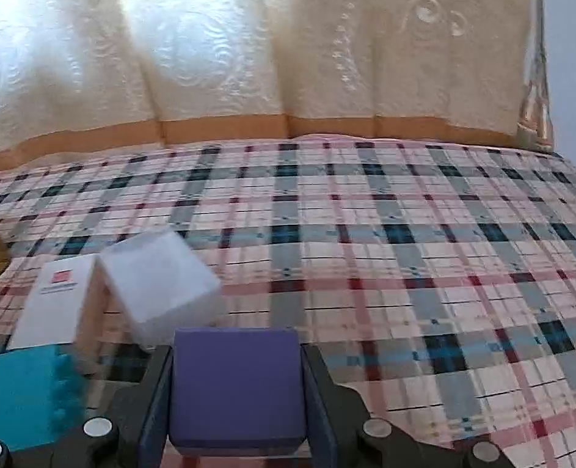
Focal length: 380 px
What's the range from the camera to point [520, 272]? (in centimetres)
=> Around 22.9 cm.
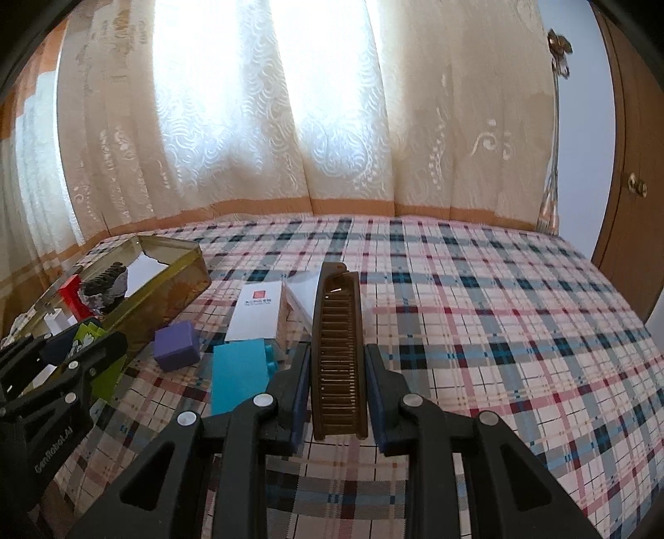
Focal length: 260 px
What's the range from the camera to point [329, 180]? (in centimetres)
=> Around 40.5 cm.
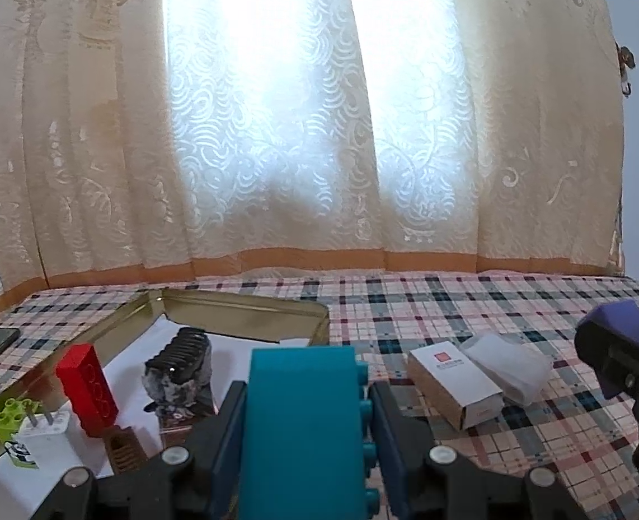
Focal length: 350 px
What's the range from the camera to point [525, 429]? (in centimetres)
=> Around 19.2 cm.
